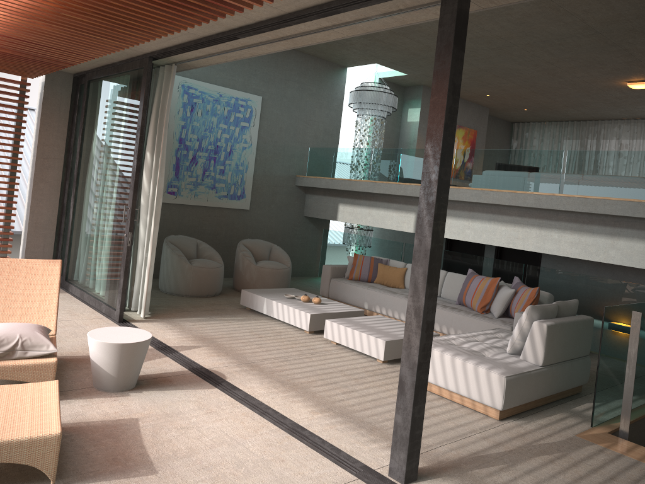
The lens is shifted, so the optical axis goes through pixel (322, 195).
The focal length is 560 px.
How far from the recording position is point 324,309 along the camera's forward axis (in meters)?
6.75

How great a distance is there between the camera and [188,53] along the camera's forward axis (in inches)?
232

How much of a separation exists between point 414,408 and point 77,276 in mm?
5377

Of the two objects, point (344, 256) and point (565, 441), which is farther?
point (344, 256)

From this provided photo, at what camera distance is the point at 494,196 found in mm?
7514

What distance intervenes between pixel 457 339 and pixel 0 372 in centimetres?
377

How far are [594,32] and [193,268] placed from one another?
648cm

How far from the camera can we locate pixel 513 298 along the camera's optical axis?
6.71 m

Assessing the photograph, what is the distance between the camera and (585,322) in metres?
5.23

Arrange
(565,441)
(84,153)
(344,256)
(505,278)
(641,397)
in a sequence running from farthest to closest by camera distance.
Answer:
(344,256) → (505,278) → (84,153) → (641,397) → (565,441)

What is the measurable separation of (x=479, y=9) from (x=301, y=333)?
4.18 metres

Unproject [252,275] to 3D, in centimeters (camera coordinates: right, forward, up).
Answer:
(-107, 852, -123)

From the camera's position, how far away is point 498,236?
7.74 m

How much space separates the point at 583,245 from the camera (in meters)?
6.86

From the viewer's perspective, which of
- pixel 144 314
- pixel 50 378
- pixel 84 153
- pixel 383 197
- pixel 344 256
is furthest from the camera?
pixel 344 256

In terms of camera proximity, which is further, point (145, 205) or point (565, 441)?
point (145, 205)

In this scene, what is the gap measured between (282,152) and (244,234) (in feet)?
5.57

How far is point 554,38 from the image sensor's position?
816 cm

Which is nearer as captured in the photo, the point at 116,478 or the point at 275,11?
the point at 116,478

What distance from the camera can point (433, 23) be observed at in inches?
319

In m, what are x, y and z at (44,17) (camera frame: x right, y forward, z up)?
(-2.21, 4.42, 1.41)

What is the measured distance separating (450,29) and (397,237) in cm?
826

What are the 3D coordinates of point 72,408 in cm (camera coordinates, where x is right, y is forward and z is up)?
(-170, 379, -145)
